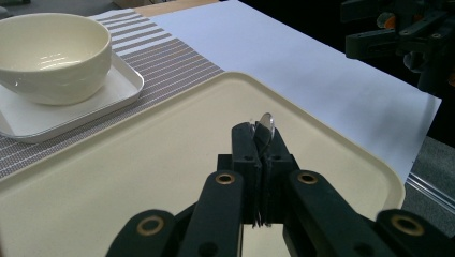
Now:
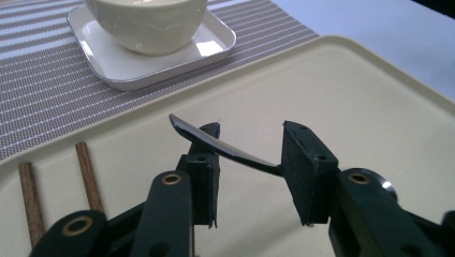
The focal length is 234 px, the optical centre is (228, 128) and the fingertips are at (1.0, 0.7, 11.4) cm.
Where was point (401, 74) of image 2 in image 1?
[284, 100]
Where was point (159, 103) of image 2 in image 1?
[66, 152]
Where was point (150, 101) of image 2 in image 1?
[60, 150]
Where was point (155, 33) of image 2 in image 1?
[60, 89]
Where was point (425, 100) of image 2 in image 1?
[302, 118]
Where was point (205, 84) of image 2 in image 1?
[112, 128]
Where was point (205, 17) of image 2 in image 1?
[115, 64]
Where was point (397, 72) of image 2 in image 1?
[281, 98]
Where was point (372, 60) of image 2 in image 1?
[264, 90]
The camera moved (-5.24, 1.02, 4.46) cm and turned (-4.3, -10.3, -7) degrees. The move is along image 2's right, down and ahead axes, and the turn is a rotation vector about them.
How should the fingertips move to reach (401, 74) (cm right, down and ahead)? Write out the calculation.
In image 1: (284, 100)
Lens distortion: small
Without the rotation = (284, 100) rotated by (4.3, 10.3, 7) degrees = (336, 90)
Shift in x = 336 - 401 = -65 px
Pixels from centre = 336 - 228 = 108 px
Depth = (focal length * move right - pixels from centre * move ahead) / shift = (234 * (-5.24) - 108 * 4.46) / (-65) = (-1226.16 - 481.68) / (-65) = -1707.84 / (-65) = 26.3 cm
Right of the camera ≈ 19.8 cm
Down from the camera ≈ -6.2 cm
From the fingertips = (right, down, depth) - fingertips = (19.8, -6.2, 26.3) - (1.0, 0.7, 11.4) = (18.8, -6.9, 14.9) cm
Between the fingers? no
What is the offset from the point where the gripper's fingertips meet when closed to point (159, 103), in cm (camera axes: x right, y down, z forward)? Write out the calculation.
In image 1: (66, 152)
Lens distortion: small
Without the rotation = (66, 152) rotated by (4.3, 10.3, 7) degrees = (122, 117)
Shift in x = 122 - 159 = -37 px
Pixels from centre = 122 - 228 = -106 px
Depth = (focal length * move right - pixels from centre * move ahead) / shift = (234 * (-5.24) - (-106) * 4.46) / (-37) = (-1226.16 - (-472.76)) / (-37) = -753.4 / (-37) = 20.4 cm
Right of the camera = (x - centre x) * depth / focal length = (159 - 228) * 20.4 / 234 = -6.0 cm
Down from the camera = (y - centre y) * depth / focal length = (103 - 128) * 20.4 / 234 = -2.2 cm
From the fingertips = (right, down, depth) - fingertips = (-6.0, -2.2, 20.4) - (1.0, 0.7, 11.4) = (-7.0, -2.9, 9.0) cm
Between the fingers? no
